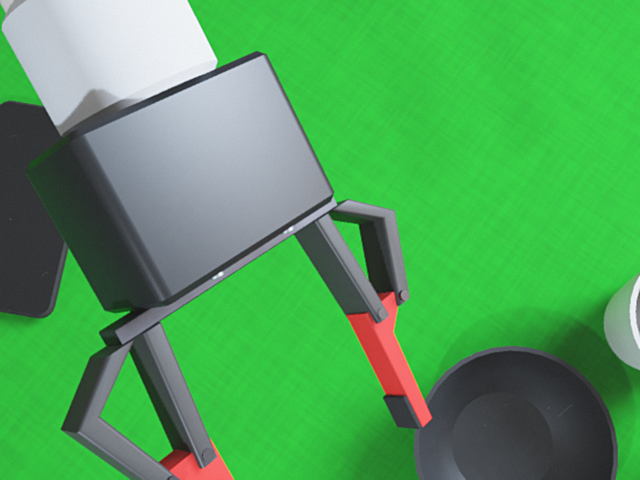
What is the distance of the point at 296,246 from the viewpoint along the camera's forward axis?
537mm

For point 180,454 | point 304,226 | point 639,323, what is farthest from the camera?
point 639,323

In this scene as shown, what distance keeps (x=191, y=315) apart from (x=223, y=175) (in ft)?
0.934

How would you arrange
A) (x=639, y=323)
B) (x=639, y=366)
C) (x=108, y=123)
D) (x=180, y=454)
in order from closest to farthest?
(x=108, y=123)
(x=180, y=454)
(x=639, y=366)
(x=639, y=323)

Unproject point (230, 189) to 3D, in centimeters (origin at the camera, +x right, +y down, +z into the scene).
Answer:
(-3.0, -1.7, 26.0)

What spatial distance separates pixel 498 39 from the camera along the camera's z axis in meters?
0.566

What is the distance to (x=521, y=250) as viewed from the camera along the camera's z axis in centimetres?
53.8

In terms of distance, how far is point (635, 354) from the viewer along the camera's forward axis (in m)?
0.467

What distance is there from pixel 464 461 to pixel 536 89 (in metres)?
0.269

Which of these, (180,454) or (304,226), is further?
(304,226)

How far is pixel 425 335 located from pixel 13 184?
30.6 cm

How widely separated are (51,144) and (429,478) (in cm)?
34.4

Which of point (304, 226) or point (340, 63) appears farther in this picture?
point (340, 63)

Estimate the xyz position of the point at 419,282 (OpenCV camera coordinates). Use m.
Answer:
(0.069, 0.030, 0.533)

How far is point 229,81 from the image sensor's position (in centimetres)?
26.6

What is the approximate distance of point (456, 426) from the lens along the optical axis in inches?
20.15

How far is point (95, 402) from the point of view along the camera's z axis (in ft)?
0.793

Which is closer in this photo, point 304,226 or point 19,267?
point 304,226

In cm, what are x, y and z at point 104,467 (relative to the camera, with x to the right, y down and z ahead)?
(-14.4, 15.2, 51.0)

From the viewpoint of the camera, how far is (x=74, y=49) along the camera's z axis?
0.793 feet

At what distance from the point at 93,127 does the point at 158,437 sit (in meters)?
0.327

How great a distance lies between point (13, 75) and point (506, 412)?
424mm

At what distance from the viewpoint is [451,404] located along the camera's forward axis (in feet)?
1.666
